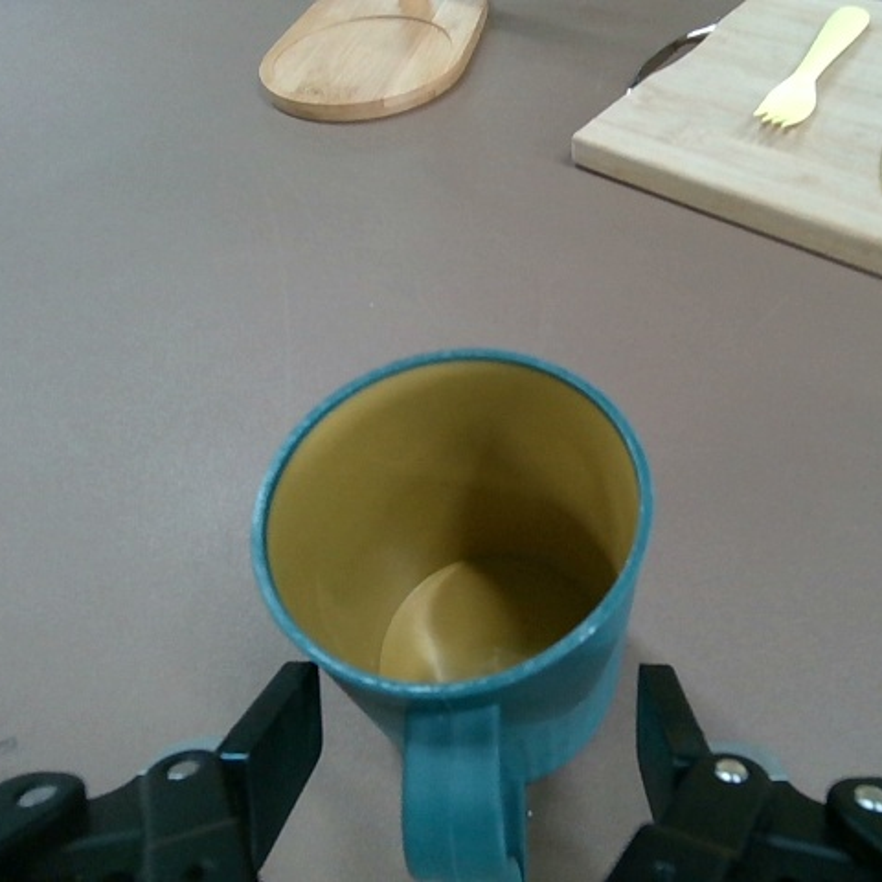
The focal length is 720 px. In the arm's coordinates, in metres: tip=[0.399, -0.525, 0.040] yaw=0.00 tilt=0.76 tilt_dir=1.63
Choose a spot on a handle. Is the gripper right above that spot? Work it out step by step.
Handle: pixel (463, 809)
Where the gripper would land: (498, 775)
Error right in the image: about 0.002 m
Error up in the image: about -0.026 m
Image right, in the arm's axes = (cos(yaw), sin(yaw)) = (cos(0.00), sin(0.00)) = (1.000, 0.000)
Image up, in the arm's axes = (-sin(yaw), cos(yaw)) = (0.000, 1.000)
Move = error right * image right + error up * image up = 0.002 * (1.000, 0.000) + (-0.026) * (0.000, 1.000) = (0.002, -0.026) m
New position = tip + move = (0.399, -0.525) + (0.002, -0.026) = (0.401, -0.551) m
Length of the move = sqrt(0.002^2 + (-0.026)^2) = 0.026 m
Lined up (within 0.02 m)? 0.026 >= 0.02, so no
